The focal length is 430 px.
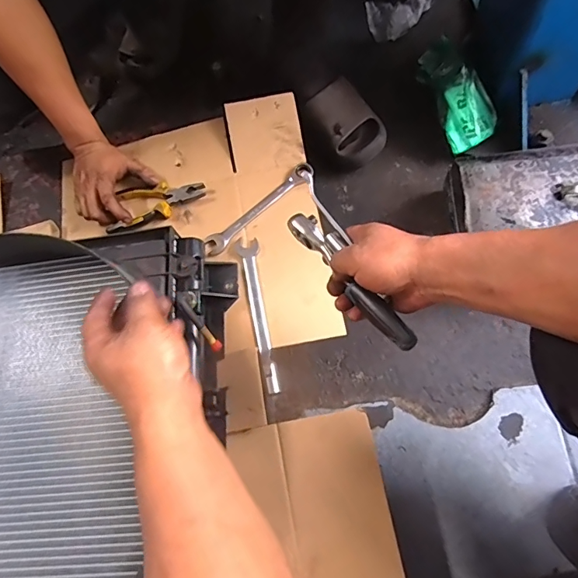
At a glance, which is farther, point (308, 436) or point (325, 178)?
point (325, 178)

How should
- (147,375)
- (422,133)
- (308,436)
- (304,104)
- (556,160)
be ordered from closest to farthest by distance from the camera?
(147,375) → (308,436) → (556,160) → (304,104) → (422,133)

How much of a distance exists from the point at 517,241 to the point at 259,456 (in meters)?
0.40

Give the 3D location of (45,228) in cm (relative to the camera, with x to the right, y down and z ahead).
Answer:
(-39.7, -9.9, 70.8)

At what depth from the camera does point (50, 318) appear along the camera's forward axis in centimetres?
63.3

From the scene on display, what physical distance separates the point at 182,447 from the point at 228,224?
44.5 cm

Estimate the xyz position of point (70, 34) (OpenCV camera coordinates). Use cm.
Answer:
(-36.5, -42.4, 72.5)

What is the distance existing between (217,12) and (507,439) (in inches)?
39.45

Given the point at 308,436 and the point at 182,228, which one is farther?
the point at 182,228

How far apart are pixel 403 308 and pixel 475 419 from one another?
12.47 inches

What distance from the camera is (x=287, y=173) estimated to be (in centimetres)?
71.7

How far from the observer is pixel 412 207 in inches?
29.91

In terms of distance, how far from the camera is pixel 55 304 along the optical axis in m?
0.64

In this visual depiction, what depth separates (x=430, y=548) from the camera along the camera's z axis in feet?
1.92

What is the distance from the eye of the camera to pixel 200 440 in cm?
32.8

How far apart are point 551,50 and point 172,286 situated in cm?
66.0

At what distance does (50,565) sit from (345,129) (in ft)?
2.52

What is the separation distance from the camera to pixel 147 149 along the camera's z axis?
76.1cm

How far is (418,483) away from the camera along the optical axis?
612 millimetres

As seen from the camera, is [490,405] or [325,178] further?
[325,178]

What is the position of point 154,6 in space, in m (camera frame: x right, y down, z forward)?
(-0.271, -0.569, 0.875)

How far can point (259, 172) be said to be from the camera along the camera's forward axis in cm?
72.0

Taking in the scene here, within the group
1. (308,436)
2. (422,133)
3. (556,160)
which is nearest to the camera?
(308,436)
